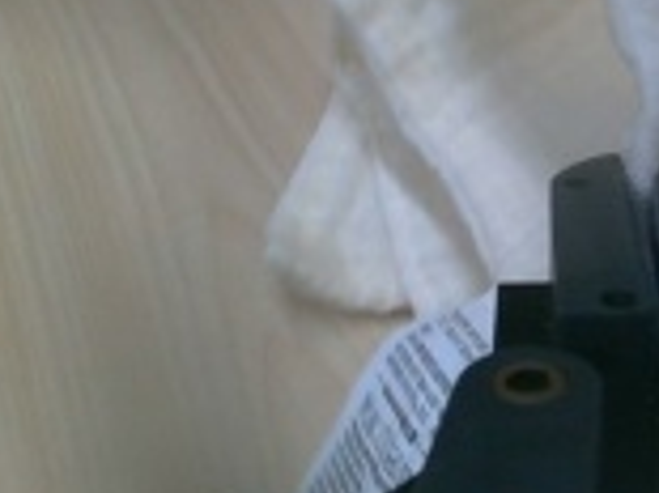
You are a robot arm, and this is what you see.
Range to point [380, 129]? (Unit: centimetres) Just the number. 20.1
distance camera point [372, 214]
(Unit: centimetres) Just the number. 19.4
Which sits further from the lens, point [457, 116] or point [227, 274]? point [227, 274]
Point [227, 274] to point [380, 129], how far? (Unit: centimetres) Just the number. 4.4
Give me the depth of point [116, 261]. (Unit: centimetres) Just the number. 22.1
